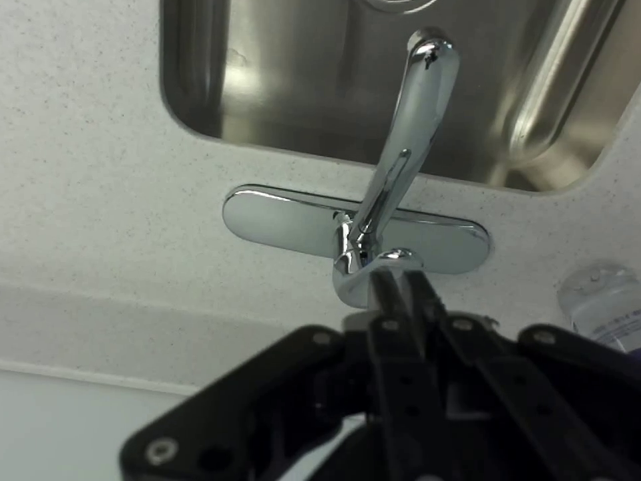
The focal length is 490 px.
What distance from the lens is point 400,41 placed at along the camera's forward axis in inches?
20.62

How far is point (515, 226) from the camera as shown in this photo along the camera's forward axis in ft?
1.53

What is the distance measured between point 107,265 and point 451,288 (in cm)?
35.8

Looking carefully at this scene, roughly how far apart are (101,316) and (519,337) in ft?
1.55

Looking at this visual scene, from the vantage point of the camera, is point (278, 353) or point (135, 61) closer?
point (278, 353)

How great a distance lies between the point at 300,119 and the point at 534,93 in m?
0.25

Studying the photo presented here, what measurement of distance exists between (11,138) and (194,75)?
181 millimetres

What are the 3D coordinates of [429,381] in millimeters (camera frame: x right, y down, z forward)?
(22, 28, 98)

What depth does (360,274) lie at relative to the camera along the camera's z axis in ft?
1.16

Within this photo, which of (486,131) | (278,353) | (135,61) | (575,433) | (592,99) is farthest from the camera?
(486,131)

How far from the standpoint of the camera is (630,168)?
433mm

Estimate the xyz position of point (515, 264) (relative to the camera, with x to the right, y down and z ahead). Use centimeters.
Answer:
(19.3, 2.4, 49.2)

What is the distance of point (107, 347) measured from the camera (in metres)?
0.47

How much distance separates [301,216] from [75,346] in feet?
0.83

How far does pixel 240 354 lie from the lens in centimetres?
50.2

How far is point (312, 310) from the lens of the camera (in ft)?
1.75

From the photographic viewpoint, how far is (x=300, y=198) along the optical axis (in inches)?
17.59

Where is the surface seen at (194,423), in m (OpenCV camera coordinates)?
(-0.024, 0.034, 0.091)

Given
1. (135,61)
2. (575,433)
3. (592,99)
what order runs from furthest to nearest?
(592,99), (135,61), (575,433)

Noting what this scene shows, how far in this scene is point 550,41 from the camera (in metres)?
0.51

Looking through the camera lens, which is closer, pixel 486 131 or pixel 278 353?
pixel 278 353

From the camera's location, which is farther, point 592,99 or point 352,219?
point 592,99

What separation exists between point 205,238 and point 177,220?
1.27 inches
